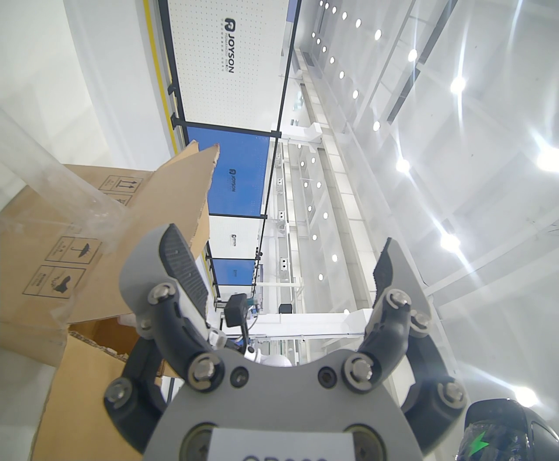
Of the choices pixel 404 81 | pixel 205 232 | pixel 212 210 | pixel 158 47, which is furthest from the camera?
pixel 404 81

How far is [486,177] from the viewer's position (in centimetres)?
363.2

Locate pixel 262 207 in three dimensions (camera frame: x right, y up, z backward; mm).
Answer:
(-356, 384, -3372)

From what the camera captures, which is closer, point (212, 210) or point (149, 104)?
point (149, 104)

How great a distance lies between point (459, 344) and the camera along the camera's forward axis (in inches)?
163.61

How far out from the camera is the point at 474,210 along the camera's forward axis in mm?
3905

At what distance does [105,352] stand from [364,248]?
717.5cm

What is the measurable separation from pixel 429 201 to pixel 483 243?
155.6 centimetres

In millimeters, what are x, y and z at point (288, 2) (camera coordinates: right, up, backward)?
(25, 1797, -1520)

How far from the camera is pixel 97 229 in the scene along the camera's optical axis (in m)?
0.223

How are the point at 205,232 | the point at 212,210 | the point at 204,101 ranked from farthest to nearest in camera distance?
the point at 212,210 → the point at 204,101 → the point at 205,232

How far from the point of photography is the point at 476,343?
147.85 inches

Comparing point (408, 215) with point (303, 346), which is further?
point (303, 346)

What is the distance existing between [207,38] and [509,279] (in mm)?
5293

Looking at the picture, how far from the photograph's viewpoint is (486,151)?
358.6 centimetres

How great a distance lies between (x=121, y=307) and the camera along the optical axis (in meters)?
0.164

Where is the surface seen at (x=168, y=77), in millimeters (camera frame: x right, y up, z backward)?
(-1140, 1510, -1954)

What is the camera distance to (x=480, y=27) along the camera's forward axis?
3168mm

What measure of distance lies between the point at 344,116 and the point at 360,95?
1.046 metres

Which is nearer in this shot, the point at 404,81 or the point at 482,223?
the point at 482,223

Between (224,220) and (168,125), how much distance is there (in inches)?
67.59

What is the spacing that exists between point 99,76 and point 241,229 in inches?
110.70

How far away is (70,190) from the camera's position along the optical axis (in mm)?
240
